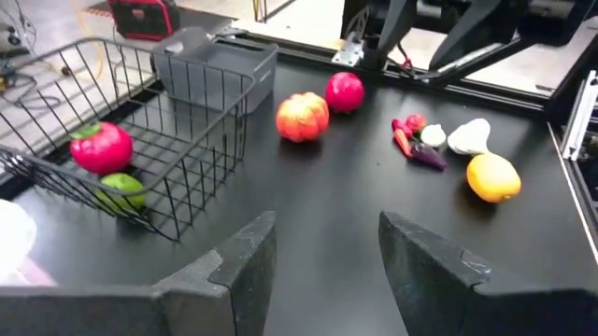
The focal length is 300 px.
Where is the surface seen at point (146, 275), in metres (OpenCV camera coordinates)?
(-0.167, 0.113, 0.323)

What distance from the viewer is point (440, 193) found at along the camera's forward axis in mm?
429

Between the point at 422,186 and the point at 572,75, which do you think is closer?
the point at 422,186

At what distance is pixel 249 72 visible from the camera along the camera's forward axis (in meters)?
0.599

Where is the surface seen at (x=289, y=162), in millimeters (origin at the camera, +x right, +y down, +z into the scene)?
(-19, -12, 459)

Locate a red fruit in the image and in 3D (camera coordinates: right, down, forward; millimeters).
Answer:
(345, 91), at (76, -137, 525)

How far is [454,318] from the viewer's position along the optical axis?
0.062 metres

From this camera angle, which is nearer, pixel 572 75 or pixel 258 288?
pixel 258 288

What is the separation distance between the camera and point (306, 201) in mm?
408

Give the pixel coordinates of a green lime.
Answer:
[121,182]

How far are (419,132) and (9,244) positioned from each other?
1.690 feet

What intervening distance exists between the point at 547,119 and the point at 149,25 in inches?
122.81

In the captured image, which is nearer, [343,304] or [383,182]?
[343,304]

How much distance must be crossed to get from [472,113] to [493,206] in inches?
9.42

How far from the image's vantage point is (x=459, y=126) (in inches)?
21.54

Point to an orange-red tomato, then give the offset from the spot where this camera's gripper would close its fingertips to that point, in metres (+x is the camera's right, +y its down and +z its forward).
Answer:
[303,118], offset (-0.008, -0.098, 0.343)

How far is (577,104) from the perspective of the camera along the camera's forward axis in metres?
0.514

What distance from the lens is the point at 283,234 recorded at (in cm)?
36.9

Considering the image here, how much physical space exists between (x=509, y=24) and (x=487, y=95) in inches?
16.73

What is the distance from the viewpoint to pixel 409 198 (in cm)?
42.0
